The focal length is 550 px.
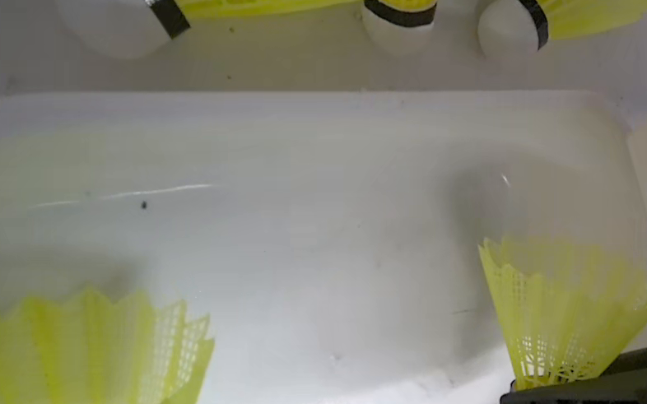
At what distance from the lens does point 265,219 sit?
0.198 meters

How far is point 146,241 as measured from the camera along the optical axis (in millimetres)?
183

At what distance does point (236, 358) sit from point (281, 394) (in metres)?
0.020

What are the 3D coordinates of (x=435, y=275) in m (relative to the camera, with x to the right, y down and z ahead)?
(0.046, 0.028, 0.229)

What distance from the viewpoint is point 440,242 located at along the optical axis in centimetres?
23.2

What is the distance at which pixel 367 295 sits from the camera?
21.4 centimetres

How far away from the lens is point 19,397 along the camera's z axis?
0.538ft

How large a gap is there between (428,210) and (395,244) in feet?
0.070

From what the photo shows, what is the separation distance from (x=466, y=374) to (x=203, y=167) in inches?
5.23

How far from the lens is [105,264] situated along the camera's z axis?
0.584 feet

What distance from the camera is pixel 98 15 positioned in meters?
0.162

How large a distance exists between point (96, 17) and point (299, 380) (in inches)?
4.45

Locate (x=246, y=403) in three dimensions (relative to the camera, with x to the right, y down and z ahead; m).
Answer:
(-0.025, 0.063, 0.192)

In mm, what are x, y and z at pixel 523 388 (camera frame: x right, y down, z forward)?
(73, 64, 190)

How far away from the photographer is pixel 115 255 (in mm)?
180

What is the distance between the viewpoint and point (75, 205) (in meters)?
0.176

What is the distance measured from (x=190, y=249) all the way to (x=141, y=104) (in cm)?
7.4

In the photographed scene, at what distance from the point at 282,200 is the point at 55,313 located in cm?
6.9
